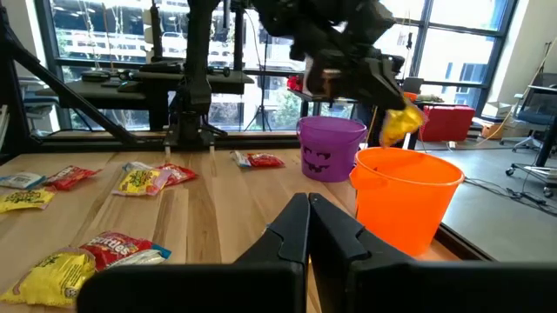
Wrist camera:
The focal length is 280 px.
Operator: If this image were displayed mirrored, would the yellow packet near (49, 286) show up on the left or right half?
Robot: right
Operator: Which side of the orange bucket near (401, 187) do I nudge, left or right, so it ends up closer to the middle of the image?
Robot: right
